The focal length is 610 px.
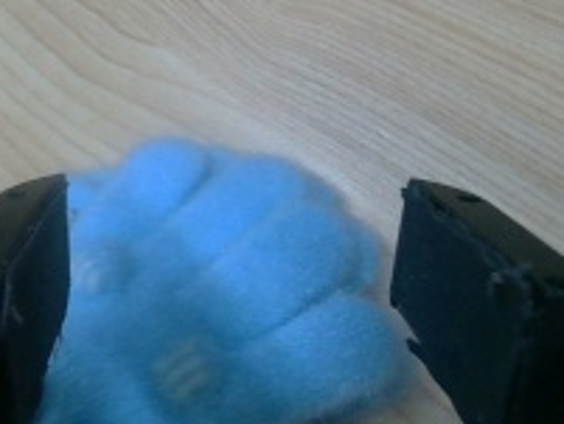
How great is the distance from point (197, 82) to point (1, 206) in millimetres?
93

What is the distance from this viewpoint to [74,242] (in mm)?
127

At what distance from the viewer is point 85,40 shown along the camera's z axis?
0.587ft

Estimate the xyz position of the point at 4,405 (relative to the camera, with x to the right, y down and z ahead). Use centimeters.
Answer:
(-3.3, 2.3, 6.9)

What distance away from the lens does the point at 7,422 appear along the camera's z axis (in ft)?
0.23

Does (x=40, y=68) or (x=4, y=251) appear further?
(x=40, y=68)

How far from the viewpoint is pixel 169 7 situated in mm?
182

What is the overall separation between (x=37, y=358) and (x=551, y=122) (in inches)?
5.06

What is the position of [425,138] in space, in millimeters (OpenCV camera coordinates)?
(34, -18, 155)

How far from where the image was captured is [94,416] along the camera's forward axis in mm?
106

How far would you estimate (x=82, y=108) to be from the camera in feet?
0.55

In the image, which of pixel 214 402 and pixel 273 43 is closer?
pixel 214 402

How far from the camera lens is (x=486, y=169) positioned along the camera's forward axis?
151mm

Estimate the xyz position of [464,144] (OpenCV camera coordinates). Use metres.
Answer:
(0.042, -0.016, 0.154)

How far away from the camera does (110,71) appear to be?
0.17m

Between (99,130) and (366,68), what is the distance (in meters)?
0.07

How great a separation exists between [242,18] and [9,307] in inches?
5.14

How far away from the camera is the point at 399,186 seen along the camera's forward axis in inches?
5.91

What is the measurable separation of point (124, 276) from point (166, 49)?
0.08 meters

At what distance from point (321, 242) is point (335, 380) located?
0.03 metres

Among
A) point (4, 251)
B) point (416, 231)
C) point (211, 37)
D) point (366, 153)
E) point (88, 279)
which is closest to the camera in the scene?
point (4, 251)

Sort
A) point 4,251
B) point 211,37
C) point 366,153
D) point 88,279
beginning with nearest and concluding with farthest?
point 4,251 < point 88,279 < point 366,153 < point 211,37
